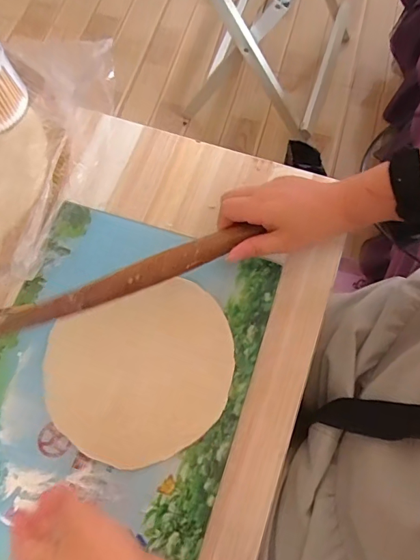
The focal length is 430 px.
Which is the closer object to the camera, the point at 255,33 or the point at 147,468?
the point at 147,468

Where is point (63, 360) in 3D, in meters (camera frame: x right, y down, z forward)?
(-0.136, 0.075, 0.430)

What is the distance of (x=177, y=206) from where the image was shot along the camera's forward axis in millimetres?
479

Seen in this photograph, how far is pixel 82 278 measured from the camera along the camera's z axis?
45.3 cm

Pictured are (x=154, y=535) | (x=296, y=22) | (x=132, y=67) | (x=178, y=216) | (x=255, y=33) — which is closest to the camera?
(x=154, y=535)

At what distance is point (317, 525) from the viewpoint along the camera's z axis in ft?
1.215

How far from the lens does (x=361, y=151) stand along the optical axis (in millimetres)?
1246

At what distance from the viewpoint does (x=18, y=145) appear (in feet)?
1.473

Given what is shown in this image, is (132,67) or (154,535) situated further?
(132,67)

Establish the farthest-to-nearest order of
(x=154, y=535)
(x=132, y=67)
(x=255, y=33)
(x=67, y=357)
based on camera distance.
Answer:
(x=132, y=67)
(x=255, y=33)
(x=67, y=357)
(x=154, y=535)

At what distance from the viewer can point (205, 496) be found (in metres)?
0.392

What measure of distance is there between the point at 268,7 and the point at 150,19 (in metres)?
0.627

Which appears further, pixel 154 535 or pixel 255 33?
pixel 255 33

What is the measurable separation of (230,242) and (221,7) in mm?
611

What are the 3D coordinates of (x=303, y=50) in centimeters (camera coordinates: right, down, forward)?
(26.0, -63.3, 115.4)

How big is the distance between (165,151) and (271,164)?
0.121 metres

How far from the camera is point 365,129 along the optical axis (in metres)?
1.190

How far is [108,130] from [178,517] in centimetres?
40.5

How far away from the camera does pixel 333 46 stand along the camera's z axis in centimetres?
116.4

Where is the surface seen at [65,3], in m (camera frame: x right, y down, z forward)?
(-0.445, -0.865, 1.365)

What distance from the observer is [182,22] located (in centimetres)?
126.7

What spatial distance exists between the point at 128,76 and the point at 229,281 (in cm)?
108.3

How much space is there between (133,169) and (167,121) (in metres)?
0.781
